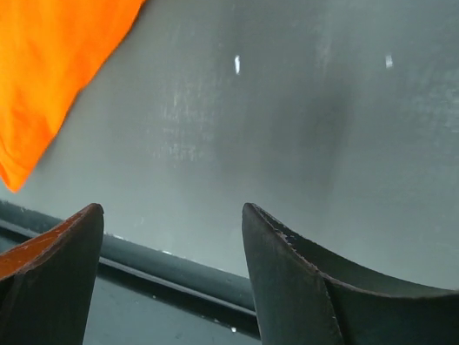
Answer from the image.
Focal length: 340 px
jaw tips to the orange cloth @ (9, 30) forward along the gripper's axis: 11 cm
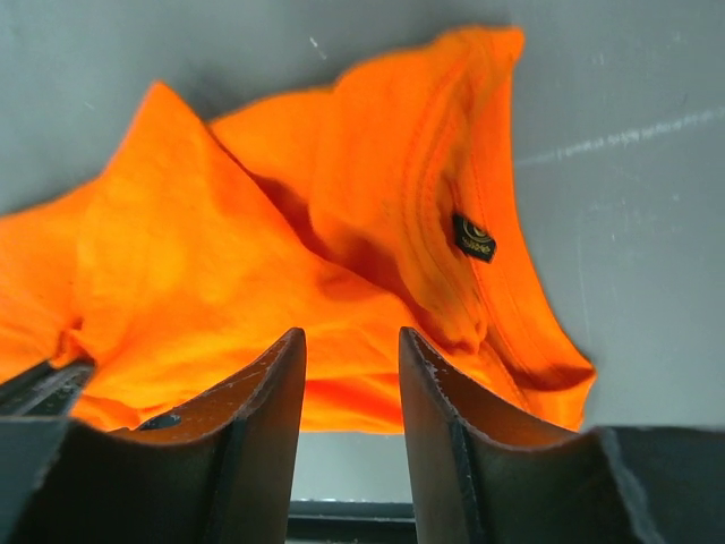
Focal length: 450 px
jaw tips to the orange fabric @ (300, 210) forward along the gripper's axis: 4 cm
